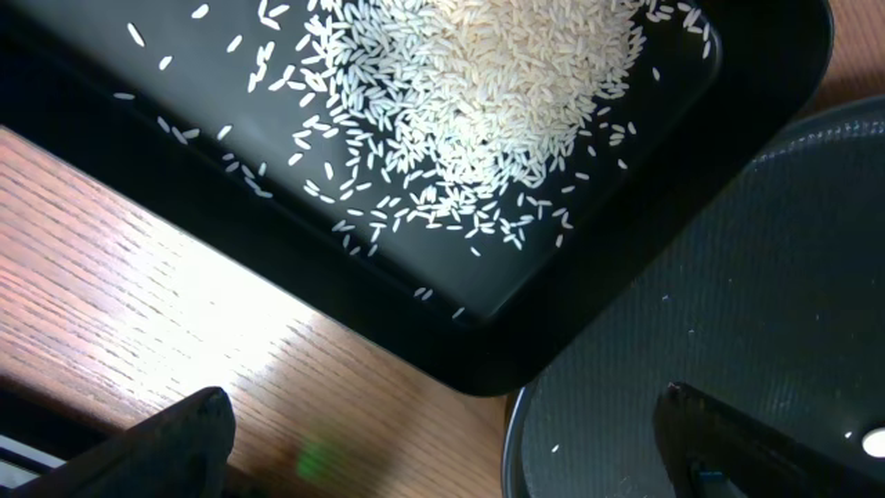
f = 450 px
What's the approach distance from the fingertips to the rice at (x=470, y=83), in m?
0.114 m
